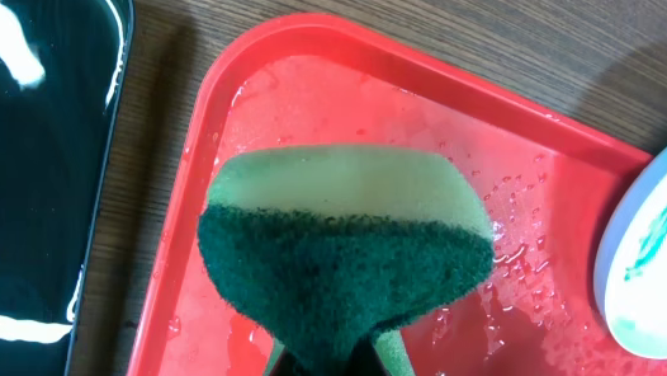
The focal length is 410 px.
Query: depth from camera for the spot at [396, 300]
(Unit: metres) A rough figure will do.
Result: about 0.07 m
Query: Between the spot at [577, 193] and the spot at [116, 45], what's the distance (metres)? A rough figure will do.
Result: about 0.25 m
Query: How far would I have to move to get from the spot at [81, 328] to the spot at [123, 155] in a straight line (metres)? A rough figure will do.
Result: about 0.08 m
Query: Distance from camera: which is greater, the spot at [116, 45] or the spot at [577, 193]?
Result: the spot at [577, 193]
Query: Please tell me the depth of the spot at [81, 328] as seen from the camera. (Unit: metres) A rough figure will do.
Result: about 0.18 m
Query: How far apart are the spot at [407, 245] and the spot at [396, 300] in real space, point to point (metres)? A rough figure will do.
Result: about 0.01 m
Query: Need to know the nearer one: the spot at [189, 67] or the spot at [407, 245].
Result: the spot at [407, 245]
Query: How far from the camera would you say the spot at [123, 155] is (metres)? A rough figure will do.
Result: about 0.17 m
